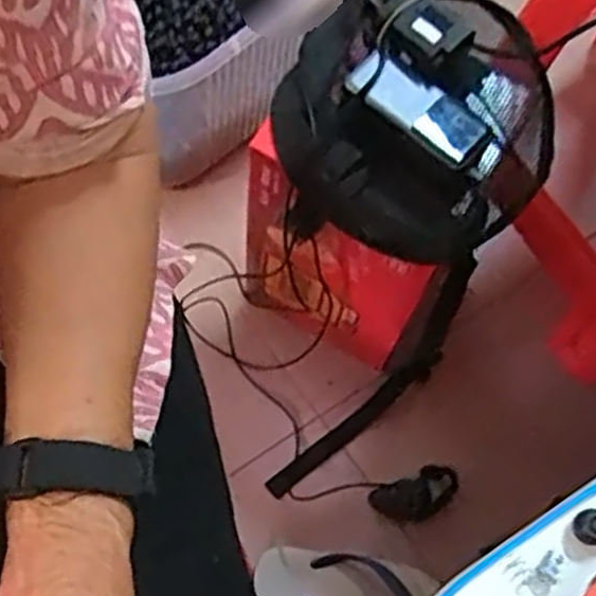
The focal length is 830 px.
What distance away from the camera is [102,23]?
0.341 m

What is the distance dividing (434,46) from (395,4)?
55 millimetres

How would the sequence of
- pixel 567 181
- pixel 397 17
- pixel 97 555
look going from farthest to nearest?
pixel 567 181
pixel 397 17
pixel 97 555

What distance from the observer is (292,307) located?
1.044 m

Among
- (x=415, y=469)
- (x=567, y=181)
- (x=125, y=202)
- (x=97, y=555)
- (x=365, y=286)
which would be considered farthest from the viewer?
(x=567, y=181)

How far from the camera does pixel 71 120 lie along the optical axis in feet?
1.167

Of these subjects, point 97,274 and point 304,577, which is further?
point 304,577

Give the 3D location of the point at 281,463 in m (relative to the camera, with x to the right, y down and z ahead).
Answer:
(-0.021, 0.203, 1.000)

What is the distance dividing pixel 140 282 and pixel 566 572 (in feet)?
0.763

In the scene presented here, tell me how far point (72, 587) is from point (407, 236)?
52.6 cm

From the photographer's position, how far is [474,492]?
38.29 inches

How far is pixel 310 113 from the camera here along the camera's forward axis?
2.549ft

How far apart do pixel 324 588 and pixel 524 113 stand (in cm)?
53.6

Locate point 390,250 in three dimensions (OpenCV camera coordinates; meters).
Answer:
(0.078, -0.037, 0.762)

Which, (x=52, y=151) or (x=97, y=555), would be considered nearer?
(x=97, y=555)

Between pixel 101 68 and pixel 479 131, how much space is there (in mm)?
478

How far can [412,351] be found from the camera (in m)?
0.985

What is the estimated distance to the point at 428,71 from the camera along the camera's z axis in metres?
0.756

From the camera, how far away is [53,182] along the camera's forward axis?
1.245ft

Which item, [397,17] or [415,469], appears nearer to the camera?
[397,17]

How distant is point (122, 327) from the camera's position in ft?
1.223

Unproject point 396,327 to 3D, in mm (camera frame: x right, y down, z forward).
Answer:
(100, 35, 887)

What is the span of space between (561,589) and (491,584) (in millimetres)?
29
